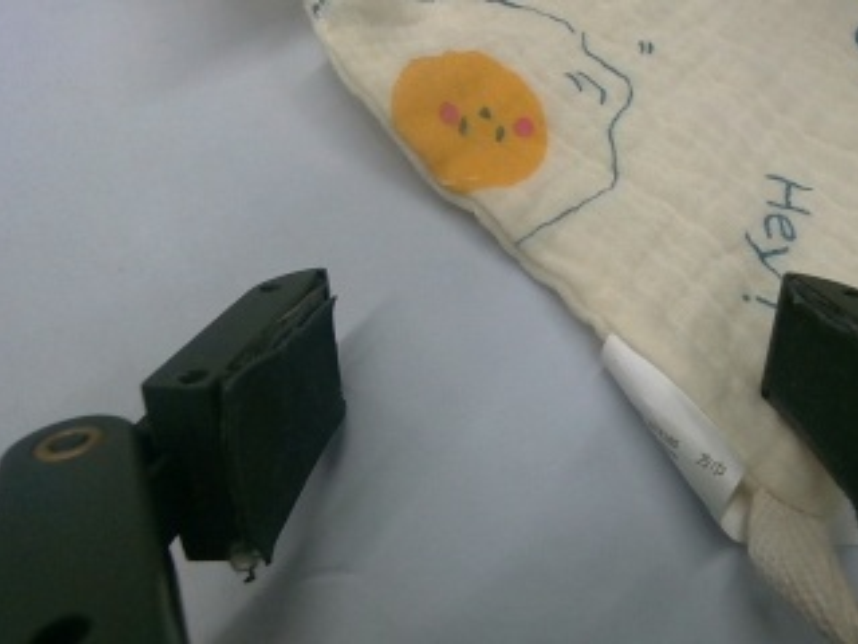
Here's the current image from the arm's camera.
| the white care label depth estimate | 10 cm |
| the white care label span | 4 cm |
